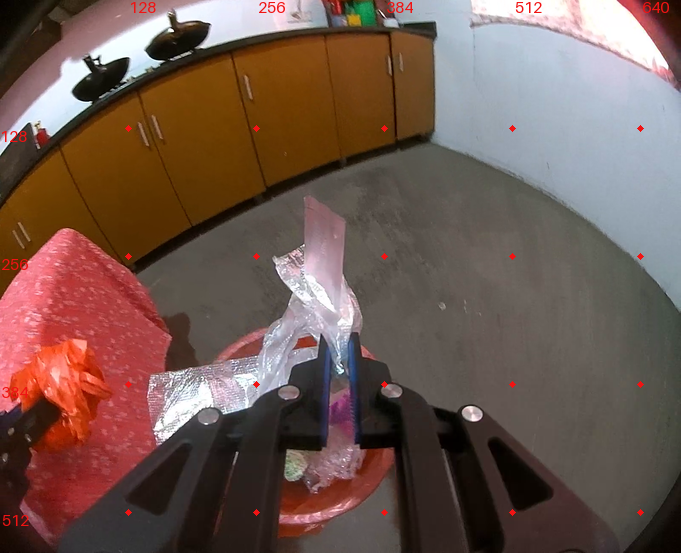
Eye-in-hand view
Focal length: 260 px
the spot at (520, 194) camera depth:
103.5 centimetres
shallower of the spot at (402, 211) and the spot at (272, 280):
the spot at (272, 280)
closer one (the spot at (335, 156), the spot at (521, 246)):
the spot at (521, 246)
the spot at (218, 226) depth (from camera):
110.5 centimetres
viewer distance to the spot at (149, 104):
60.0 centimetres
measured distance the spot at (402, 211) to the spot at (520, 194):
67.7 centimetres
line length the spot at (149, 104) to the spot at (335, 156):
92.6 centimetres
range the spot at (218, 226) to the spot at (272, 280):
50.1 centimetres
